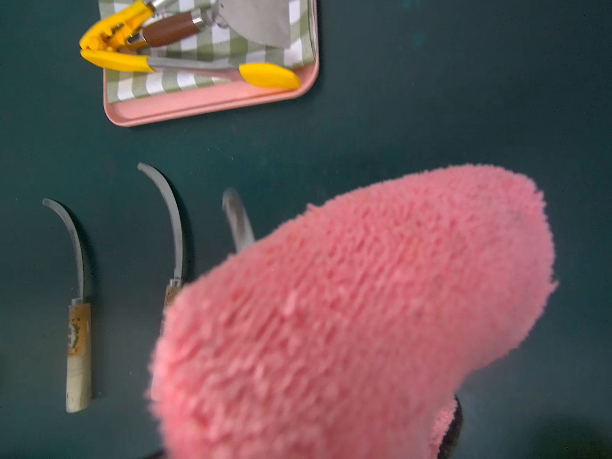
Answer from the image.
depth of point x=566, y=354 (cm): 22.6
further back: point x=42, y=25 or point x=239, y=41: point x=42, y=25
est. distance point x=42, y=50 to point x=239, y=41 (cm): 37.1
